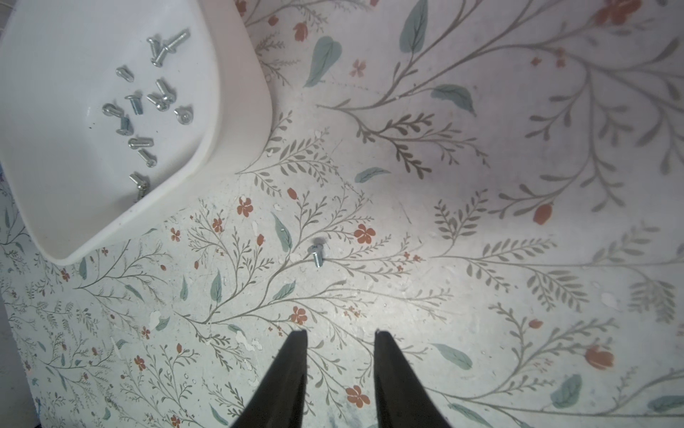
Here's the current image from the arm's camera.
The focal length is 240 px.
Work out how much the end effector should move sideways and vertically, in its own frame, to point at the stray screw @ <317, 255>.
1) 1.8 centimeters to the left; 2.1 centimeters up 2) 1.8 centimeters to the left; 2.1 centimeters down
2)

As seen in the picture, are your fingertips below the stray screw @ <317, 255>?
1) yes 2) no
1)

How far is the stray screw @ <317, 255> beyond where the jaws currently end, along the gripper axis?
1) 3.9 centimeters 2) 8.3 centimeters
2)

